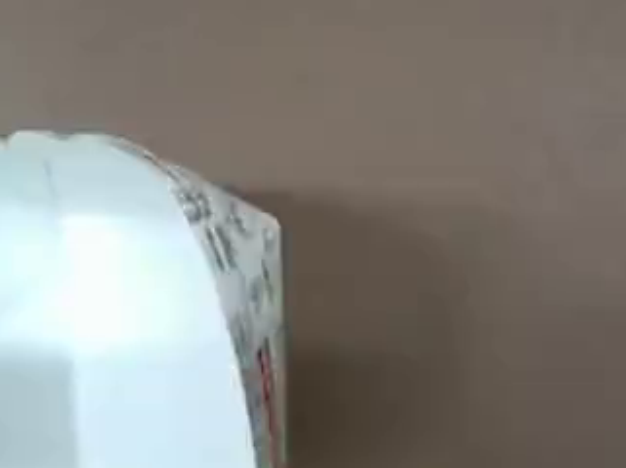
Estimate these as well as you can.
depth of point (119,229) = 0.185 m.
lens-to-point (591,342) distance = 0.197 m.
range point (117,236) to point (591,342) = 0.125 m.
